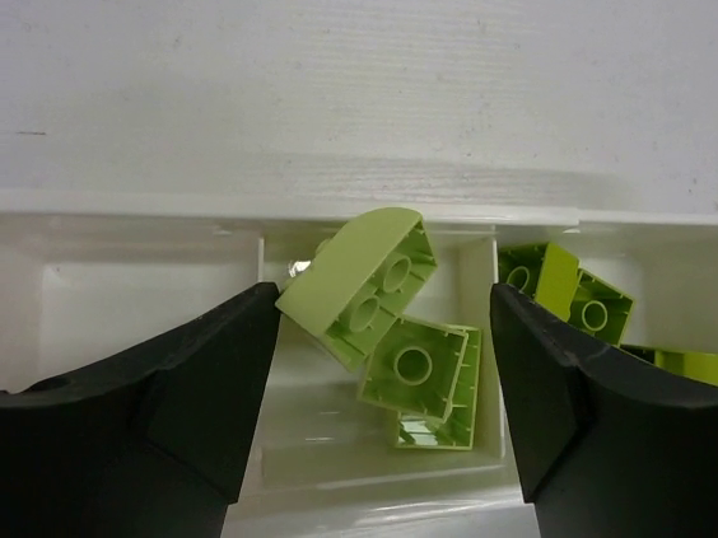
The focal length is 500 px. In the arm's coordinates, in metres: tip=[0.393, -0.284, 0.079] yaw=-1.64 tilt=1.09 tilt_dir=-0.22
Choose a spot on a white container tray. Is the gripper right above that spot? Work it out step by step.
White container tray: at (103, 271)
Where the gripper would land: (391, 294)
Offset right in the image ≈ -0.098 m
Offset up in the image ≈ 0.012 m
Image right, in the arm's axes = (cos(yaw), sin(yaw)) = (cos(-1.64), sin(-1.64)) = (-0.069, -0.998)
Image up, in the arm's axes = (-sin(yaw), cos(yaw)) = (0.998, -0.069)
Move = offset right * image right + offset up * image up = -0.098 * (-0.069, -0.998) + 0.012 * (0.998, -0.069) = (0.019, 0.097) m
New position = tip + move = (0.393, -0.284) + (0.019, 0.097) = (0.412, -0.187) m
Length of the move = sqrt(0.019^2 + 0.097^2) = 0.099 m
Lined up (within 0.02 m)? 0.099 >= 0.02, so no
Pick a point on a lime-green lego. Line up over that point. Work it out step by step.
Lime-green lego: at (363, 276)
Where the gripper would land: (391, 294)
Offset right in the image ≈ -0.011 m
Offset up in the image ≈ 0.004 m
Image right, in the arm's axes = (cos(yaw), sin(yaw)) = (cos(-1.64), sin(-1.64)) = (-0.069, -0.998)
Image up, in the arm's axes = (-sin(yaw), cos(yaw)) = (0.998, -0.069)
Move = offset right * image right + offset up * image up = -0.011 * (-0.069, -0.998) + 0.004 * (0.998, -0.069) = (0.005, 0.011) m
New position = tip + move = (0.393, -0.284) + (0.005, 0.011) = (0.398, -0.273) m
Length of the move = sqrt(0.005^2 + 0.011^2) = 0.012 m
Lined up to begin with (within 0.02 m)? 0.012 < 0.02, so yes
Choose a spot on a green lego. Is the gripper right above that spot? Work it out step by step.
Green lego: at (411, 430)
Where the gripper would land: (391, 294)
Offset right in the image ≈ 0.017 m
Offset up in the image ≈ -0.048 m
Image right, in the arm's axes = (cos(yaw), sin(yaw)) = (cos(-1.64), sin(-1.64)) = (-0.069, -0.998)
Image up, in the arm's axes = (-sin(yaw), cos(yaw)) = (0.998, -0.069)
Move = offset right * image right + offset up * image up = 0.017 * (-0.069, -0.998) + (-0.048) * (0.998, -0.069) = (-0.049, -0.014) m
New position = tip + move = (0.393, -0.284) + (-0.049, -0.014) = (0.344, -0.298) m
Length of the move = sqrt((-0.049)^2 + (-0.014)^2) = 0.051 m
Lined up (within 0.02 m)? 0.051 >= 0.02, so no
